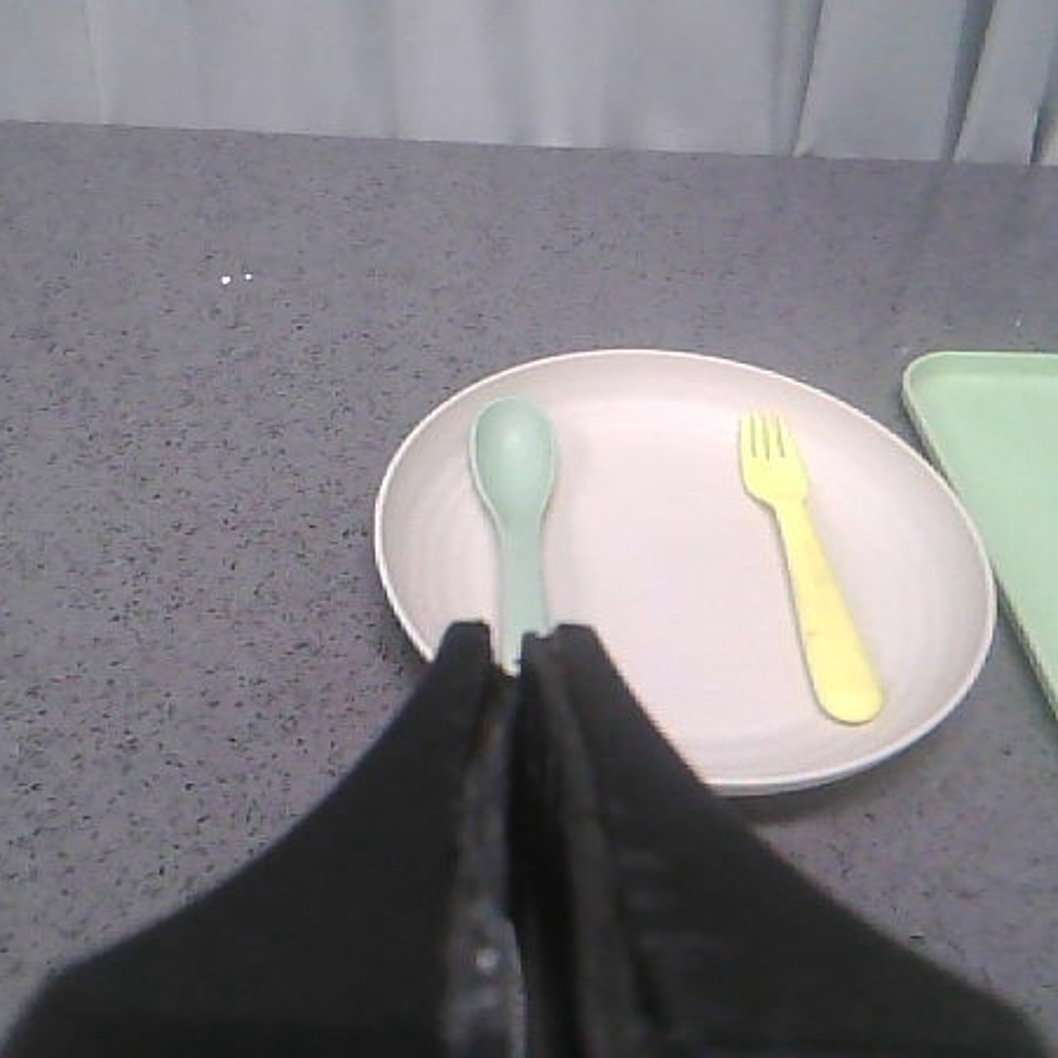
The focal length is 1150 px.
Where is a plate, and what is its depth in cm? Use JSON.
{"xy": [662, 559], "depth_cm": 45.1}
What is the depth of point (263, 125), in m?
0.738
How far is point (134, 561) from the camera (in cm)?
43.4
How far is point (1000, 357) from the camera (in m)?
0.560
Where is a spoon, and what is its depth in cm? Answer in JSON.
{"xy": [512, 449], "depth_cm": 46.8}
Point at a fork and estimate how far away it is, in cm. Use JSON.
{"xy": [841, 665], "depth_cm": 39.9}
